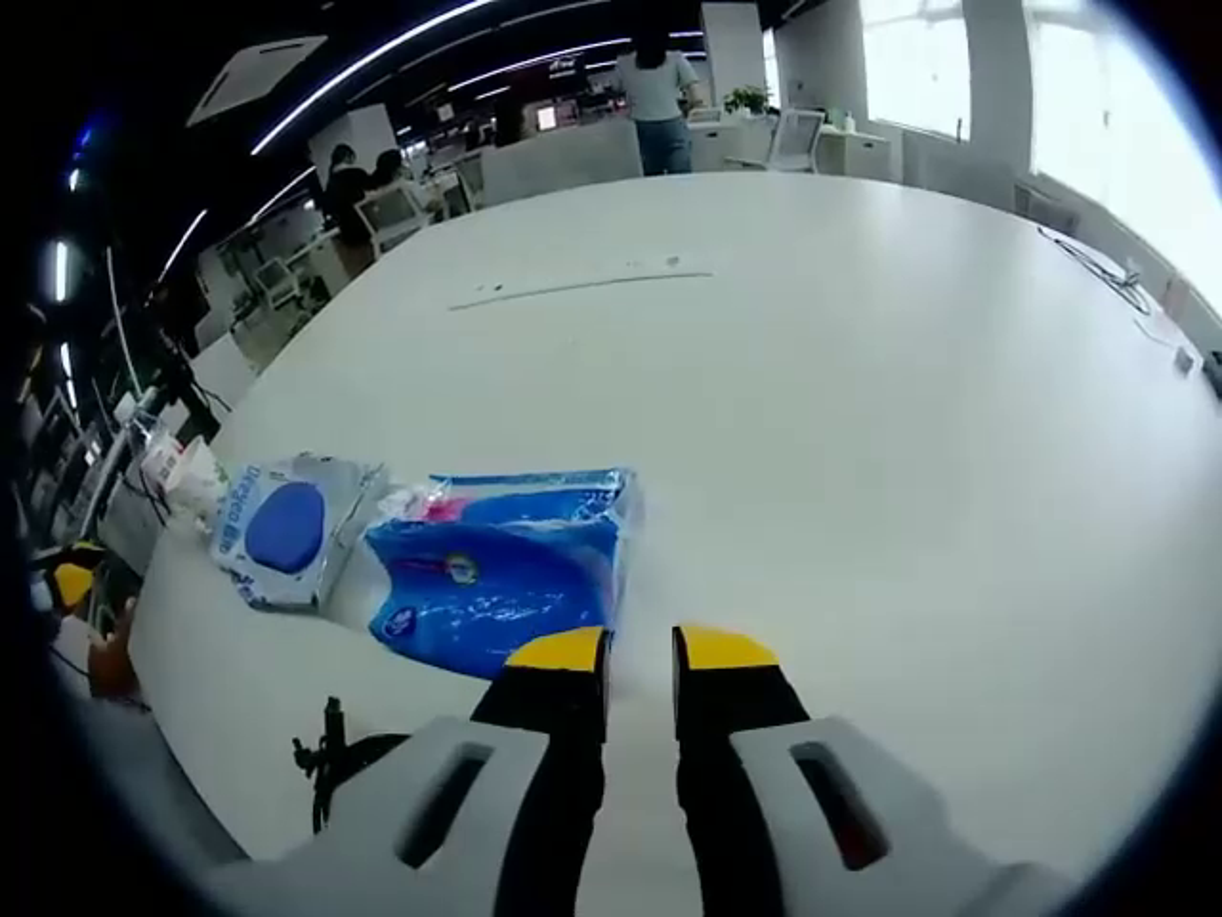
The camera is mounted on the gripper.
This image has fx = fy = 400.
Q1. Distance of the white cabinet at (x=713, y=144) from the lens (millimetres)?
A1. 2173 mm.

